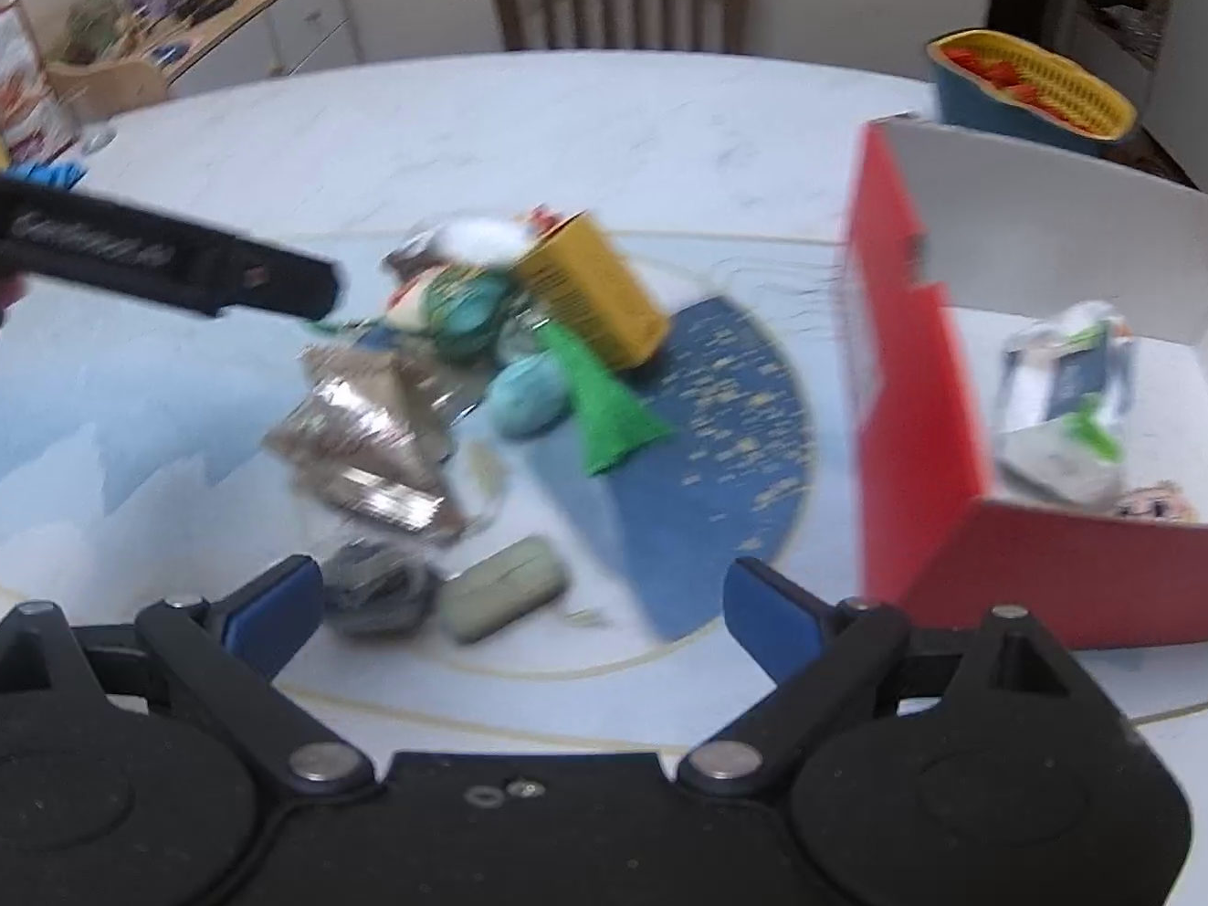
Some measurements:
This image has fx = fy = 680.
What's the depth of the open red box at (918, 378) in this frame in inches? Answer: 8.1 in
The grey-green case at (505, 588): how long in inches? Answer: 2.1 in
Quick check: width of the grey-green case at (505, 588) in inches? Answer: 1.1 in
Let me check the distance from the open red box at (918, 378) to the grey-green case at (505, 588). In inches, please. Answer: 6.6 in
